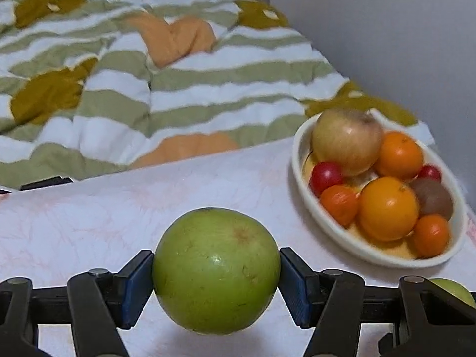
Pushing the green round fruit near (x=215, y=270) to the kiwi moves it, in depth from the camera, farther
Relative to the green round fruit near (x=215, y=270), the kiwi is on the right in the image.
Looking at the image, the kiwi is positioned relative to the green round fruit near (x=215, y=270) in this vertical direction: up.
